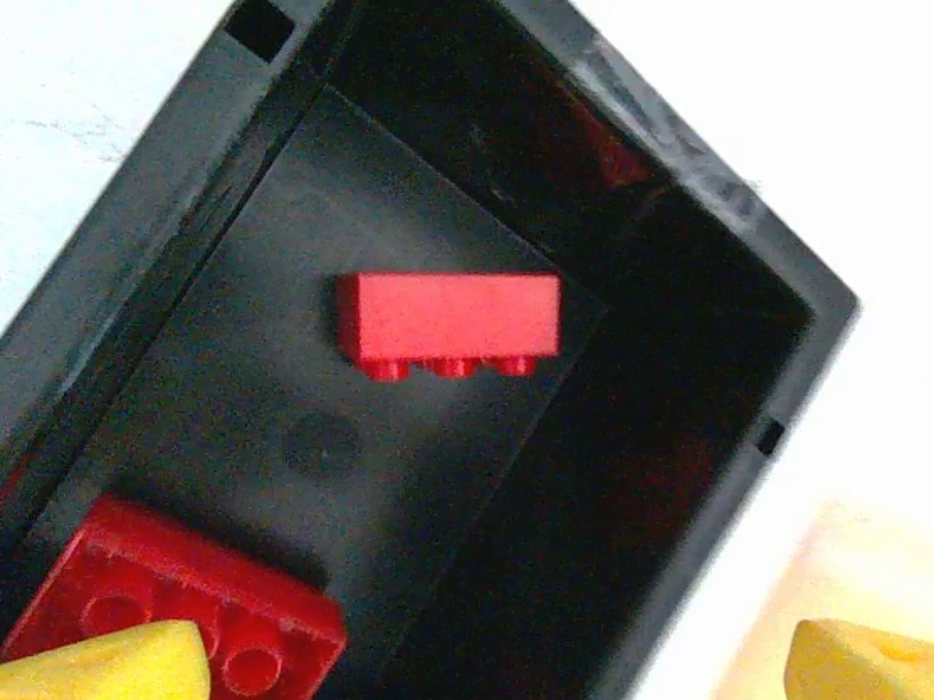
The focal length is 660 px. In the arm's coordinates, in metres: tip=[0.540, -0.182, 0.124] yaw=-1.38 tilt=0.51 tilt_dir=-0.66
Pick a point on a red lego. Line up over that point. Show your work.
Red lego: at (446, 323)
Going straight down, the gripper lands at: (357, 494)
Offset right in the image ≈ 0.015 m
Offset up in the image ≈ 0.046 m
Image right, in the arm's axes = (cos(yaw), sin(yaw)) = (cos(-1.38), sin(-1.38)) = (0.190, -0.982)
Image up, in the arm's axes = (-sin(yaw), cos(yaw)) = (0.982, 0.190)
Move = offset right × image right + offset up × image up = 0.015 × (0.190, -0.982) + 0.046 × (0.982, 0.190) = (0.048, -0.006) m
Goal = tip + move = (0.540, -0.182) + (0.048, -0.006) = (0.588, -0.188) m
Length of the move = √(0.048² + (-0.006)²) = 0.048 m
Lined up before moving (within 0.02 m)? 0.048 ≥ 0.02, so no
